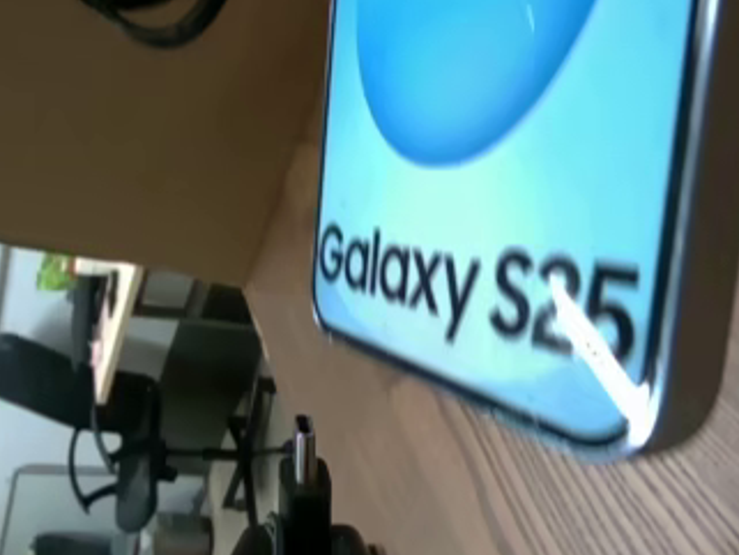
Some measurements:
Question: please estimate depth for the point at (590,325)
Options: 6.7cm | 13.8cm
Answer: 6.7cm

Question: Find the distance between the point at (530,8) and the camera.
Options: 16.4cm | 7.6cm | 3.5cm | 1.6cm
Answer: 7.6cm

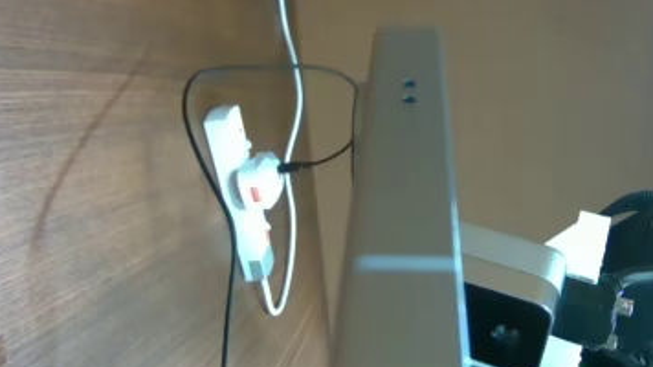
Question: please estimate depth for the point at (323,347)
Options: 104.4cm | 212.6cm | 51.3cm | 25.2cm
Answer: 104.4cm

Question: Find the distance between the point at (121,331) and the camera.
Options: 22.2cm | 91.6cm | 45.1cm | 186.1cm
Answer: 45.1cm

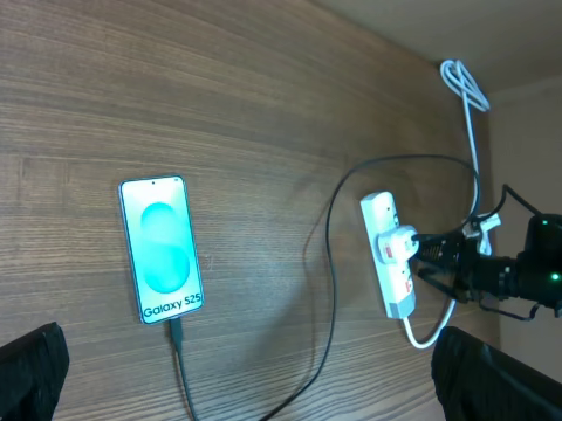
Question: please estimate depth for the point at (170,97)
Options: 22.8cm | 71.1cm | 40.3cm | 125.4cm
Answer: 40.3cm

Question: Find the distance between the point at (226,291) and the camera.
Options: 79.5cm | 12.8cm | 23.5cm | 43.3cm
Answer: 43.3cm

